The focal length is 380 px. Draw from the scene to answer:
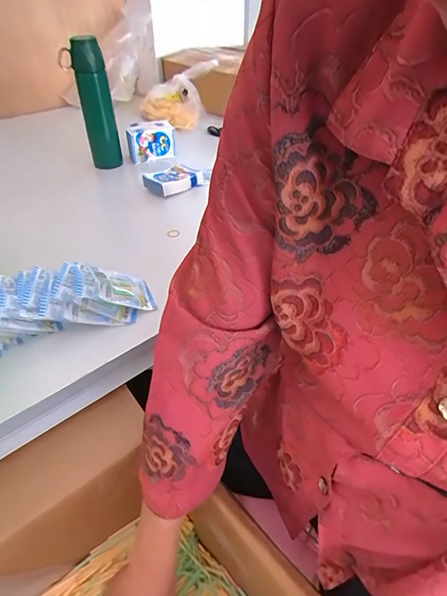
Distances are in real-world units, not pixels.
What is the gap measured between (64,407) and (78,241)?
1.132 metres

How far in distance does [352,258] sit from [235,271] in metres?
0.082

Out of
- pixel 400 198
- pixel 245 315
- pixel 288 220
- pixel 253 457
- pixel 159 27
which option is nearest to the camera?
pixel 400 198

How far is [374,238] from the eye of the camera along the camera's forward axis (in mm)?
222

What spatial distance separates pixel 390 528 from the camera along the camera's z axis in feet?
1.079

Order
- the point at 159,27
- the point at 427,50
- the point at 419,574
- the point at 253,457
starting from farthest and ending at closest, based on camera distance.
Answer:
the point at 159,27 > the point at 253,457 > the point at 419,574 > the point at 427,50

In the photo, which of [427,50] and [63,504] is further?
[63,504]

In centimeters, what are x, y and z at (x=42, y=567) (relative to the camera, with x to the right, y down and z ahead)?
(-20.3, 30.2, 42.4)

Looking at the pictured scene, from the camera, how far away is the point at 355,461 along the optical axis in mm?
307

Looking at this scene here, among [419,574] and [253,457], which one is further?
[253,457]

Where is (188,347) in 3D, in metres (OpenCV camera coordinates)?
(-0.028, 0.040, 0.305)

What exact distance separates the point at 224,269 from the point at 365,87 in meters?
0.142

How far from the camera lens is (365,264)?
23.0cm

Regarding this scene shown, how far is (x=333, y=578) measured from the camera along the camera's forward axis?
0.400 m

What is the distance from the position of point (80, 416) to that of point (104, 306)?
0.134m

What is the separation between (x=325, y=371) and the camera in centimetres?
27.5

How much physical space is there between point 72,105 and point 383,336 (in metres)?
2.345

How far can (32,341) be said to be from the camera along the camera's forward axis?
0.459m

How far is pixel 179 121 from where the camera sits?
1230 mm

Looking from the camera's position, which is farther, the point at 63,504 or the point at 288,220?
the point at 63,504

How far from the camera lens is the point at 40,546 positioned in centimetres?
40.5

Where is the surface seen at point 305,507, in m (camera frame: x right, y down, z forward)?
(0.081, 0.207, 0.373)

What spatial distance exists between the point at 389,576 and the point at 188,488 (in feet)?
0.698
